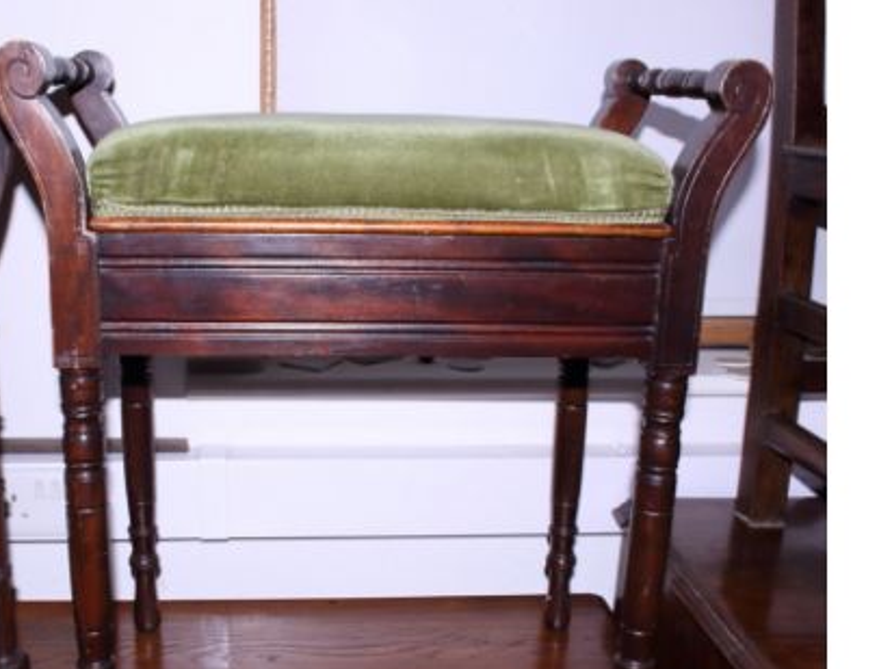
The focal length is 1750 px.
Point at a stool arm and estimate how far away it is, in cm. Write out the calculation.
Pixel: (57, 180)
Edge pixels: (35, 46), (83, 366)
Apparent size = sqrt((83 - 35)**2 + (366 - 46)**2) = 324 px
Physical size ~ 25.4 cm
Depth = focal length * physical size / apparent size = 1750 * 25.4 / 324 = 137.2 cm
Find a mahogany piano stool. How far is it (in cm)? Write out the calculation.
Pixel: (369, 289)
Edge pixels: (50, 289), (700, 289)
Apparent size = 700 - 50 = 650 px
Physical size ~ 52.4 cm
Depth = focal length * physical size / apparent size = 1750 * 52.4 / 650 = 141.1 cm
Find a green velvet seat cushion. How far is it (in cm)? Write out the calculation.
Pixel: (375, 172)
Edge pixels: (89, 163), (670, 176)
Apparent size = sqrt((670 - 89)**2 + (176 - 163)**2) = 581 px
Physical size ~ 45.9 cm
Depth = focal length * physical size / apparent size = 1750 * 45.9 / 581 = 138.3 cm
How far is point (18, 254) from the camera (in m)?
1.93
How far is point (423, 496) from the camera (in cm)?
202.3
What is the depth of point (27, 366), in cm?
196.6
